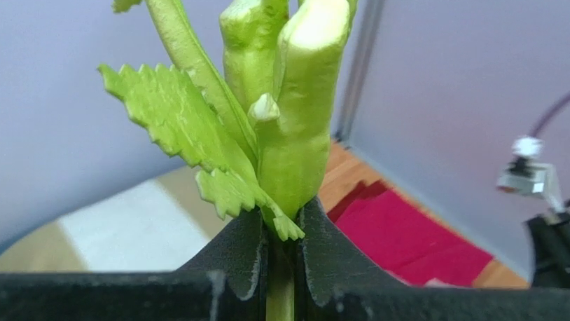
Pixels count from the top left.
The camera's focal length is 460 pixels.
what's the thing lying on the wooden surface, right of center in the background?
a red cloth, it looks like
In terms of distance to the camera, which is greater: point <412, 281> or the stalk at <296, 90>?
Point <412, 281>
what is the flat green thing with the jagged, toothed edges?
a leaf
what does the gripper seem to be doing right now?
It seems to be holding a green plant cutting between its dark fingers.
